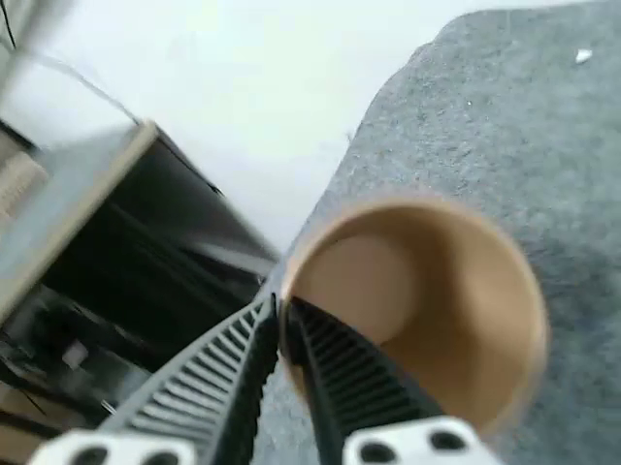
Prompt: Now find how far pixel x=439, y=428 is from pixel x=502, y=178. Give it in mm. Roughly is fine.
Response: 199 mm

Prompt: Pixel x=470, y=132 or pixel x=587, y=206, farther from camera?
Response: pixel x=470, y=132

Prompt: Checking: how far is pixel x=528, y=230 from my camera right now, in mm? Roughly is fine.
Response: 218 mm

